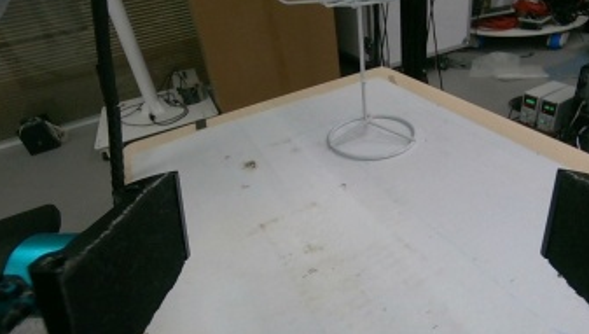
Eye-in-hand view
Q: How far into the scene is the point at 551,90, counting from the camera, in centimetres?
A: Approx. 174.8 centimetres
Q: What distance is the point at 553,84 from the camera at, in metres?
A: Approx. 1.787 metres
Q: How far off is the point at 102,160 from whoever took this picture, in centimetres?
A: Approx. 234.2 centimetres
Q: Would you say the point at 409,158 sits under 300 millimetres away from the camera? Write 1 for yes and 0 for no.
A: 0
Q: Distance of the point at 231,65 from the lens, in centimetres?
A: Approx. 203.5 centimetres
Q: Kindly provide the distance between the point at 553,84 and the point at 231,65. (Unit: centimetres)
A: Approx. 163.5 centimetres
